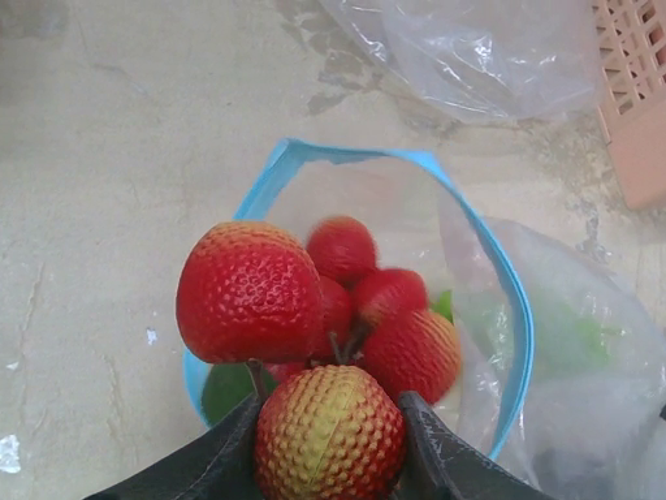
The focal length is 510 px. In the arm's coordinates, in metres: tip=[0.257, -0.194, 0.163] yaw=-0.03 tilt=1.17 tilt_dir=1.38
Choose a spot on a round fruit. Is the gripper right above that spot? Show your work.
Round fruit: pixel (332, 430)
Going straight down, the gripper lands at: (335, 402)
Offset right in the picture ≈ -0.013 m
Offset up in the picture ≈ -0.011 m
Picture right, in the arm's axes = (cos(yaw), sin(yaw)) = (cos(-0.03), sin(-0.03)) = (1.000, -0.030)
Picture up, in the arm's axes = (-sin(yaw), cos(yaw)) = (0.030, 1.000)
Move = offset right · picture right + offset up · picture up = -0.013 · (1.000, -0.030) + (-0.011) · (0.030, 1.000) = (-0.013, -0.011) m
New position = tip + move = (0.257, -0.194) + (-0.013, -0.011) = (0.244, -0.205) m
Length of the move = √((-0.013)² + (-0.011)²) = 0.017 m
Lined up (within 0.02 m)? 0.017 < 0.02, so yes
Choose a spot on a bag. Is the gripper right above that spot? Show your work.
Bag: pixel (496, 59)
Going straight down, the gripper lands at: (335, 402)
Offset right in the picture ≈ 0.125 m
Offset up in the picture ≈ 0.230 m
Picture right, in the arm's axes = (cos(yaw), sin(yaw)) = (cos(-0.03), sin(-0.03)) = (1.000, -0.030)
Picture up, in the arm's axes = (-sin(yaw), cos(yaw)) = (0.030, 1.000)
Move = offset right · picture right + offset up · picture up = 0.125 · (1.000, -0.030) + 0.230 · (0.030, 1.000) = (0.132, 0.226) m
New position = tip + move = (0.257, -0.194) + (0.132, 0.226) = (0.389, 0.032) m
Length of the move = √(0.132² + 0.226²) = 0.262 m
Lined up (within 0.02 m)? 0.262 ≥ 0.02, so no
